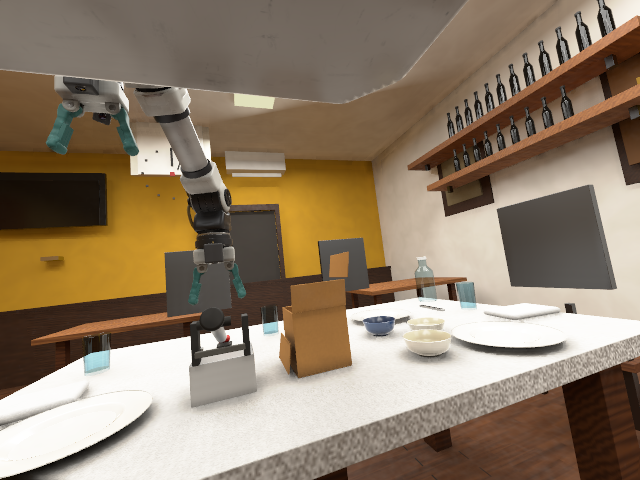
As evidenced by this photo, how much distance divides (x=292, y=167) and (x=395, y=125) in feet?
6.096

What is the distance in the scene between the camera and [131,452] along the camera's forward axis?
402 millimetres

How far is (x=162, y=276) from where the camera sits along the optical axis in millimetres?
3840

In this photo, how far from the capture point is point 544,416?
1518 mm

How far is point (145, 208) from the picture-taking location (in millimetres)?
3894

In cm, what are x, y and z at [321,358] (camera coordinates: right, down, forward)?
(0.4, 28.7, 62.9)

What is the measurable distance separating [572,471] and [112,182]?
17.306 feet

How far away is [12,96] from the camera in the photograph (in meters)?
2.578

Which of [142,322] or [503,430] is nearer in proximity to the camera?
[503,430]

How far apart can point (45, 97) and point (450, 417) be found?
13.514 ft

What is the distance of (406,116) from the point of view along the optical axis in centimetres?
373.2

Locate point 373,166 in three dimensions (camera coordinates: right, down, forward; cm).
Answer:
(106.6, -146.5, 517.4)

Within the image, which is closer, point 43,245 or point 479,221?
point 479,221

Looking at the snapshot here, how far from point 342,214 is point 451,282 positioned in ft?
8.080

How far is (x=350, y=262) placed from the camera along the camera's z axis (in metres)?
2.256

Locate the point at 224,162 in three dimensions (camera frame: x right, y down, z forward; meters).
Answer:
(-1.597, -1.296, 4.341)

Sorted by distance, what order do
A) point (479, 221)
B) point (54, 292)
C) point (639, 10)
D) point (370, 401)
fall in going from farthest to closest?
point (54, 292)
point (479, 221)
point (639, 10)
point (370, 401)

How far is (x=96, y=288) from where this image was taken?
358.0cm

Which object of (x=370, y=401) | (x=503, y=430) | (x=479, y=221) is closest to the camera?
(x=370, y=401)

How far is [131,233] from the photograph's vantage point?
12.451ft

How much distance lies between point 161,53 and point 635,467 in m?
1.304

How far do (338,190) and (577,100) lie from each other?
3304 mm

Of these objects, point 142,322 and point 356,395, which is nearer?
point 356,395
